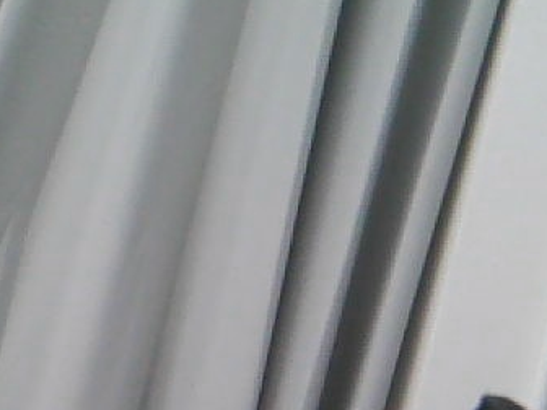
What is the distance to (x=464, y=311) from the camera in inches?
32.49

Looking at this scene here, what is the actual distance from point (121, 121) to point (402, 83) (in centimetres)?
30.0

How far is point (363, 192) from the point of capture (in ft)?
2.697

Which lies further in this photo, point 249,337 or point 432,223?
point 432,223

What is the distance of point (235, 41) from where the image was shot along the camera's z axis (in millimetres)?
855

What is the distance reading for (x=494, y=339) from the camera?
82.2 cm

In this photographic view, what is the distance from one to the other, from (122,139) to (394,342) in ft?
1.123

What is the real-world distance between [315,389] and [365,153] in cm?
24.5

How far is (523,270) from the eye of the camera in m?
0.831

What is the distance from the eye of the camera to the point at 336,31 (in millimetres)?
846

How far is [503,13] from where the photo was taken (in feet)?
2.862

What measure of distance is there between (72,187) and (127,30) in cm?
17.1

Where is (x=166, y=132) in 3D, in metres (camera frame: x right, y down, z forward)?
(-0.107, -0.073, 0.797)

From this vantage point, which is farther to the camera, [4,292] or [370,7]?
[370,7]

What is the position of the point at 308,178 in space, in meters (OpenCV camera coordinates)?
(0.036, -0.028, 0.828)

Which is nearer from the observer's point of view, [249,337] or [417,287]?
[249,337]

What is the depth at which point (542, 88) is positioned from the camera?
2.808 ft

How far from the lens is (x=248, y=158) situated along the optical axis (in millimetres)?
821

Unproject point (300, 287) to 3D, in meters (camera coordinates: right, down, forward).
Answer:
(0.027, 0.084, 0.810)

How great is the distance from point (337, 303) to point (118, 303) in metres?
0.220

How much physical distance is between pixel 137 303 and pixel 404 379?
0.285 meters
